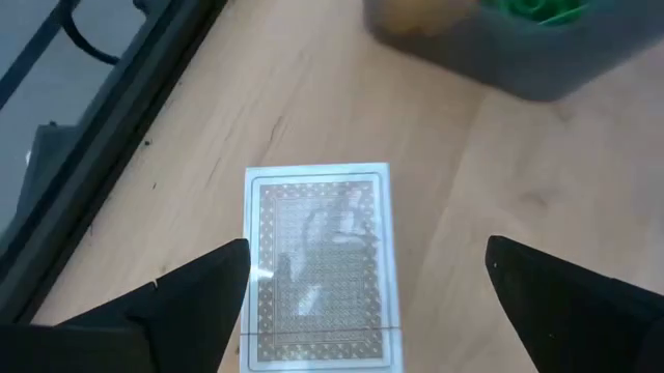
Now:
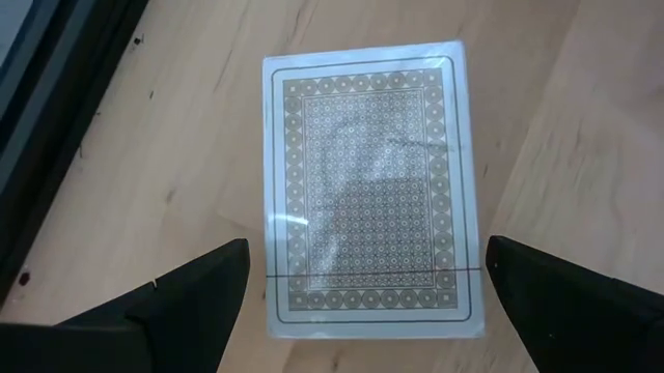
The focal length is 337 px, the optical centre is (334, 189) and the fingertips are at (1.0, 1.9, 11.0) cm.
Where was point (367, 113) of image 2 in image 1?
[321, 211]
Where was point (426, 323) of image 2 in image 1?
[360, 370]
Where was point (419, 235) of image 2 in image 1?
[355, 302]
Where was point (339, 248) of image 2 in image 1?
[297, 312]
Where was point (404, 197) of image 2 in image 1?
[345, 274]
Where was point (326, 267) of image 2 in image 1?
[286, 327]
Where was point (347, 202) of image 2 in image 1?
[303, 277]
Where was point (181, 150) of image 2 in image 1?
[176, 231]
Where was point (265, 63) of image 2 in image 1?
[247, 172]
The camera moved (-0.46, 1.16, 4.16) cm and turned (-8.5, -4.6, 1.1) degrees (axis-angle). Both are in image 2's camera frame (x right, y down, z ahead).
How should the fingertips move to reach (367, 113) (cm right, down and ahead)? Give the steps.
Match in image 1: (321, 211)
Lens distortion: small
With the camera's turn undone = (321, 211) rotated by (8.5, 4.6, -1.1) degrees = (348, 161)
Disparity in y = 161 − 113 = 48 px
Pixels from centre = 161 − 189 = -28 px
Depth = (focal length × move down − pixels from centre × move ahead) / disparity = (337 × 1.16 − (-28) × 4.16) / 48 = (390.92 − (-116.48)) / 48 = 507.4 / 48 = 10.6 cm
Right of the camera = (x − centre x) × depth / focal length = (367 − 334) × 10.6 / 337 = 1.0 cm
Down from the camera = (y − centre y) × depth / focal length = (113 − 189) × 10.6 / 337 = -2.4 cm
From the fingertips = (right, down, depth) − fingertips = (1.0, -2.4, 10.6) − (1.0, 1.9, 11.0) = (0.0, -4.3, -0.4) cm
Would the fingertips close on that exact spot? no
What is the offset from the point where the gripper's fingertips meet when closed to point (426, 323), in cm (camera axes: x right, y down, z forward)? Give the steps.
Match in image 1: (360, 370)
Lens distortion: small
With the camera's turn undone = (360, 370) rotated by (8.5, 4.6, -1.1) degrees = (388, 311)
Disparity in x = 388 − 426 = -38 px
Pixels from centre = 388 − 334 = 54 px
Depth = (focal length × move right − pixels from centre × move ahead) / disparity = (337 × (-0.46) − 54 × 4.16) / (-38) = (-155.02 − 224.64) / (-38) = -379.66 / (-38) = 10.0 cm
Right of the camera = (x − centre x) × depth / focal length = (426 − 334) × 10.0 / 337 = 2.7 cm
Down from the camera = (y − centre y) × depth / focal length = (323 − 189) × 10.0 / 337 = 4.0 cm
From the fingertips = (right, down, depth) − fingertips = (2.7, 4.0, 10.0) − (1.0, 1.9, 11.0) = (1.7, 2.1, -1.0) cm
Would the fingertips close on that exact spot? maybe
